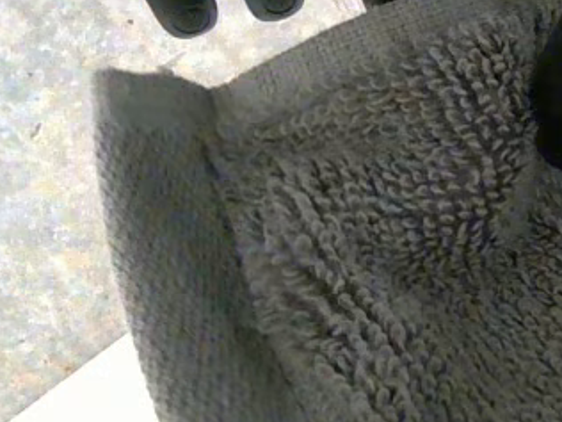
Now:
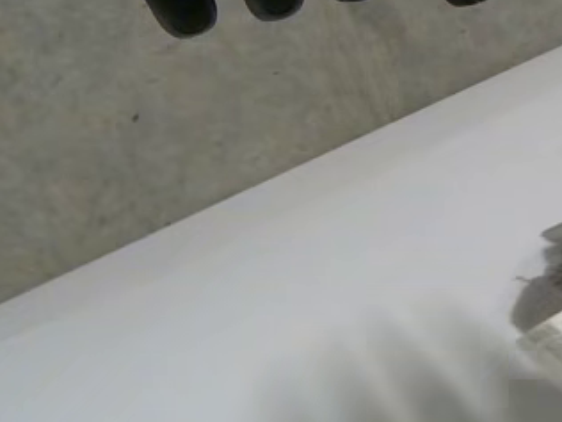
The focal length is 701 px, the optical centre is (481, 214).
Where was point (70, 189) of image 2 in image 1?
[75, 259]
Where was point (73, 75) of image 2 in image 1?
[54, 120]
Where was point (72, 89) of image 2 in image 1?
[55, 138]
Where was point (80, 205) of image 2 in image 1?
[91, 276]
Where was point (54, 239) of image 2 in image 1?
[67, 324]
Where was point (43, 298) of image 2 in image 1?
[78, 396]
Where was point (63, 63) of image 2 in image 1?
[38, 107]
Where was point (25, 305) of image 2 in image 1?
[57, 410]
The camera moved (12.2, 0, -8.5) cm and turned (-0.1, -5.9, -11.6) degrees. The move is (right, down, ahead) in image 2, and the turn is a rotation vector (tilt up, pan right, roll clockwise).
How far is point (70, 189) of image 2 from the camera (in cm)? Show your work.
In image 1: (75, 259)
Lens distortion: small
With the camera's turn undone = (75, 259) rotated by (0.1, 5.9, 11.6) degrees = (165, 184)
Parallax in x = 165 − 70 = 95 px
Pixels from centre = 165 − 481 = -316 px
Depth = (focal length × move right − pixels from centre × move ahead) ÷ parallax = (701 × 12.2 − (-316) × (-8.5)) ÷ 95 = (8552.2 − 2686) ÷ 95 = 5866.2 ÷ 95 = 61.7 cm
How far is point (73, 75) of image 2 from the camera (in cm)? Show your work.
In image 1: (54, 120)
Lens distortion: small
With the camera's turn undone = (54, 120) rotated by (0.1, 5.9, 11.6) degrees = (173, 51)
Parallax in x = 173 − 73 = 100 px
Pixels from centre = 173 − 481 = -308 px
Depth = (focal length × move right − pixels from centre × move ahead) ÷ parallax = (701 × 12.2 − (-308) × (-8.5)) ÷ 100 = (8552.2 − 2618) ÷ 100 = 5934.2 ÷ 100 = 59.3 cm
